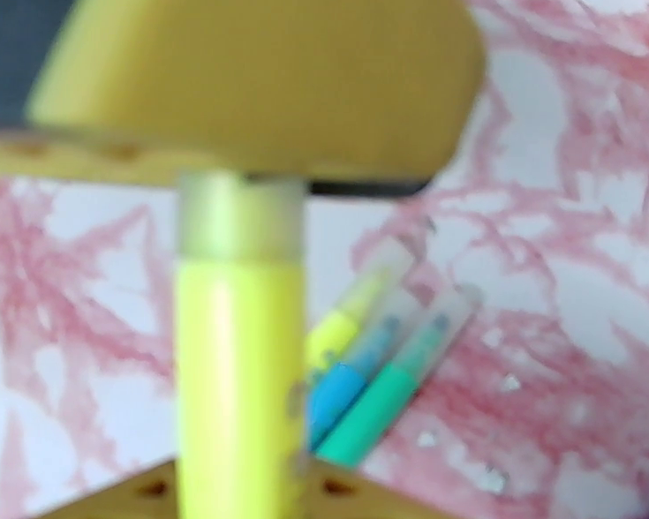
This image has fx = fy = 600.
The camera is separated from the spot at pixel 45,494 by 0.227 meters.
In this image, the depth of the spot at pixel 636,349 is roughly 0.201 meters.
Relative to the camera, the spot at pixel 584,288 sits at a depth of 0.216 meters.
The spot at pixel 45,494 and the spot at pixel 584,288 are 0.244 meters apart.
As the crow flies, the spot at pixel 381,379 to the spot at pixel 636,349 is 0.101 meters.
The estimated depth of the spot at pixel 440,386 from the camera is 0.215 meters.
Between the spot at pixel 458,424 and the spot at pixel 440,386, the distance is 0.017 meters.
